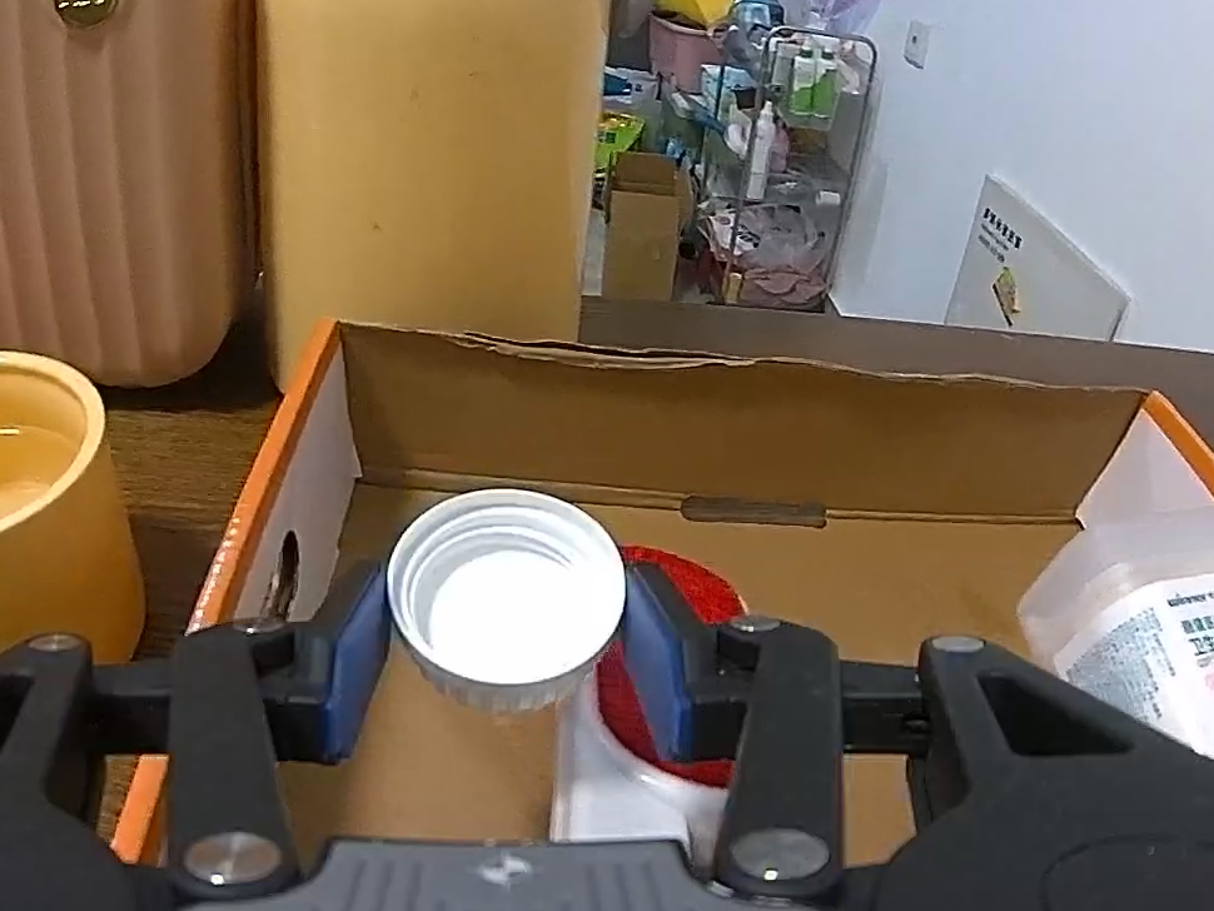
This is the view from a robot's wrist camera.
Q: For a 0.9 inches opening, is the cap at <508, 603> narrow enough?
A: No
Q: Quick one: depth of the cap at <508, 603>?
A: Approximately 5.8 inches
